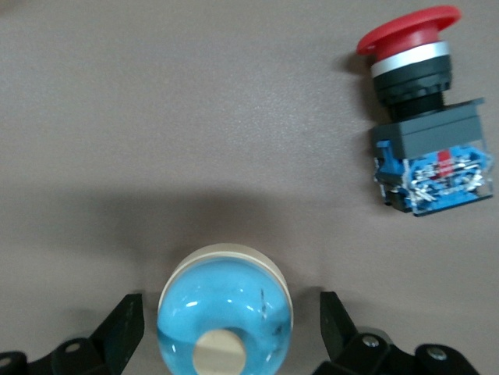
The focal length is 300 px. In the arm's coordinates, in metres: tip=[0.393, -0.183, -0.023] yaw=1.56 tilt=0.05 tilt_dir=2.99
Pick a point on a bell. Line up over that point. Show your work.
Bell: at (226, 305)
Going straight down, the gripper lands at: (231, 298)
Offset right in the picture ~ 0.001 m
Offset up in the picture ~ 0.018 m, ignoring height (the point only appears below the landing spot because of the viewpoint)
Picture right, in the arm's axes = (cos(yaw), sin(yaw)) = (cos(1.56), sin(1.56)) = (0.011, 1.000)
Picture up, in the arm's axes = (-sin(yaw), cos(yaw)) = (-1.000, 0.011)
Move = offset right * picture right + offset up * picture up = 0.001 * (0.011, 1.000) + 0.018 * (-1.000, 0.011) = (-0.018, 0.001) m
Target = tip + move = (0.393, -0.183) + (-0.018, 0.001) = (0.375, -0.182) m
Length of the move = sqrt((-0.018)**2 + 0.001**2) = 0.018 m
Lined up before the move (within 0.02 m)? 0.018 < 0.02, so yes
